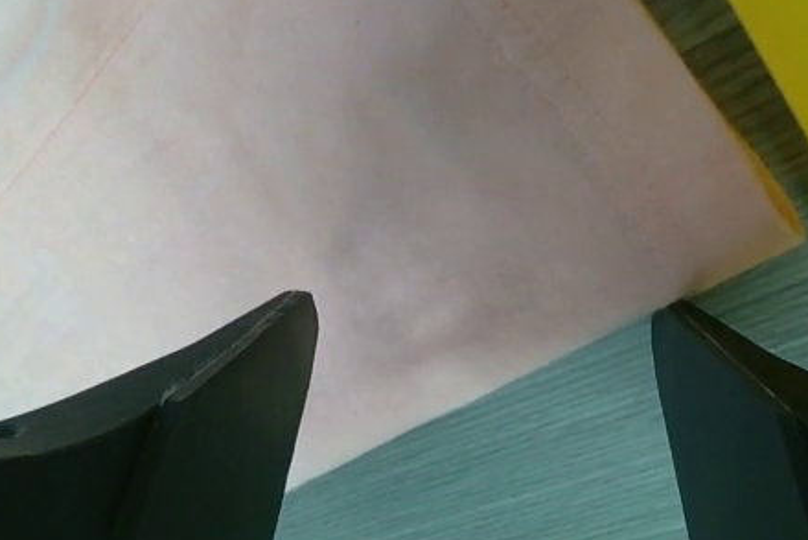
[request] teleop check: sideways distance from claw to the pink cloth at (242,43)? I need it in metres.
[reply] 0.050 metres to the left.
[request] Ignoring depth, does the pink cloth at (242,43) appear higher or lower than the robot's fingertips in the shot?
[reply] Higher.
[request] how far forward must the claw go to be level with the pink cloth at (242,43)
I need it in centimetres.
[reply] 4.3 centimetres.
